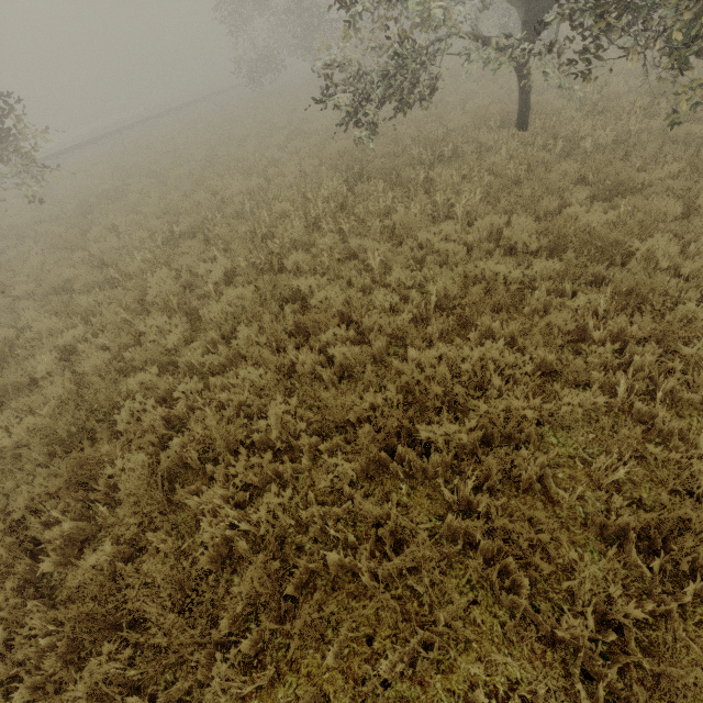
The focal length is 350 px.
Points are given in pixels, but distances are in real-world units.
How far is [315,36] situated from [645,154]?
24.7 metres

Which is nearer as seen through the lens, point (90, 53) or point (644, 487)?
point (644, 487)

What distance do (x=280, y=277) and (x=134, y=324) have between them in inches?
117

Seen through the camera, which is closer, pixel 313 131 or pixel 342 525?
pixel 342 525

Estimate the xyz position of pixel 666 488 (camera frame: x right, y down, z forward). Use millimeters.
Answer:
(2884, 1253, 3221)

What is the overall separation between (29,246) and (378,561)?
1535 cm

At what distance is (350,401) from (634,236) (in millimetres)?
5227

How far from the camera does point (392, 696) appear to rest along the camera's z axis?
2.60 metres

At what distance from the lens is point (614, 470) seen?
3.39m

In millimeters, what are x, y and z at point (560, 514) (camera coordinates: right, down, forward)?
(1928, 1503, 3238)

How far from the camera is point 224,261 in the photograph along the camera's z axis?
24.9ft

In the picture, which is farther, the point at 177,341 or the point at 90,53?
the point at 90,53

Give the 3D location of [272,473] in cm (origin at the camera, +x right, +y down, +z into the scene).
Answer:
(-90, 140, 403)

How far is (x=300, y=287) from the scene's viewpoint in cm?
613

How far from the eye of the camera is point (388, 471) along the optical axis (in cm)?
388

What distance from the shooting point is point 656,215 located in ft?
18.7

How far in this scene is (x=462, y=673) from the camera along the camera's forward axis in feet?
8.57

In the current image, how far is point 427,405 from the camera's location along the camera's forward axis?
14.2 feet

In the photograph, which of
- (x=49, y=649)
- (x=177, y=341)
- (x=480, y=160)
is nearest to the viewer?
(x=49, y=649)

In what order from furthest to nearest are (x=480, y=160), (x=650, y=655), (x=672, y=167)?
(x=480, y=160) > (x=672, y=167) > (x=650, y=655)

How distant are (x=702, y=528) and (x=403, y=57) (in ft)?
31.3
